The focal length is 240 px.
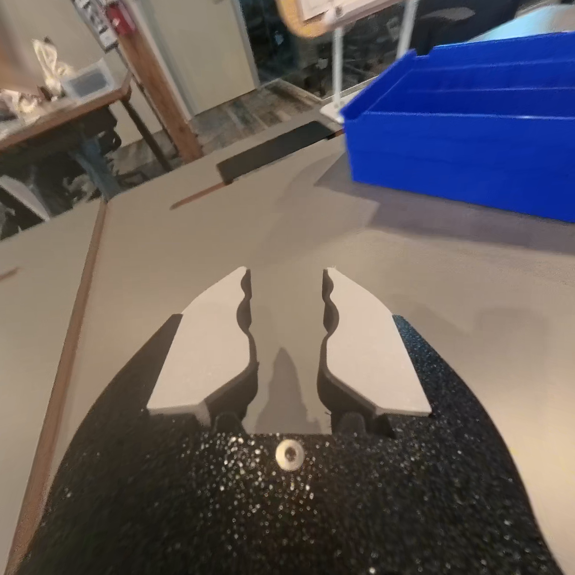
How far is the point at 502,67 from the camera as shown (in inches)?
13.03

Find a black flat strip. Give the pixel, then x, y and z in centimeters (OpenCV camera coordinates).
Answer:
(273, 149), at (-3.0, -30.0, 52.4)

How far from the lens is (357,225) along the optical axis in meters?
0.33

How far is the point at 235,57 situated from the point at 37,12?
1.86 meters

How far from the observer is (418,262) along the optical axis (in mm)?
272

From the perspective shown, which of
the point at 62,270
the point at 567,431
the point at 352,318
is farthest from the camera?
the point at 62,270

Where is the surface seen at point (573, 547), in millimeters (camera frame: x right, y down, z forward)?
(163, 148, 137)

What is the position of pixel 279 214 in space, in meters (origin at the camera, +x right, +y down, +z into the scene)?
(-0.012, -0.117, 0.386)

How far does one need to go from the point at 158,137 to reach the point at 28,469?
3795 millimetres

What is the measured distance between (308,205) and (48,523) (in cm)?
38.6

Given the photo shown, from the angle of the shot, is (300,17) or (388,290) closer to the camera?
(388,290)

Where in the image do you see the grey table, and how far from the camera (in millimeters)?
(186, 242), 402 millimeters

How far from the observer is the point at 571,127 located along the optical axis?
19.8cm

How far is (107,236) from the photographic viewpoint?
1.563 ft

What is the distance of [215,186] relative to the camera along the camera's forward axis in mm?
493

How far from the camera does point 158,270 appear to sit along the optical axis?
1.234 ft

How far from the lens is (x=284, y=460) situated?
0.169ft

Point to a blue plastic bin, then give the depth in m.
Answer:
(466, 130), 0.243 m

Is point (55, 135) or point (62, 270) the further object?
point (55, 135)

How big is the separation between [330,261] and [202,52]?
385.0 centimetres
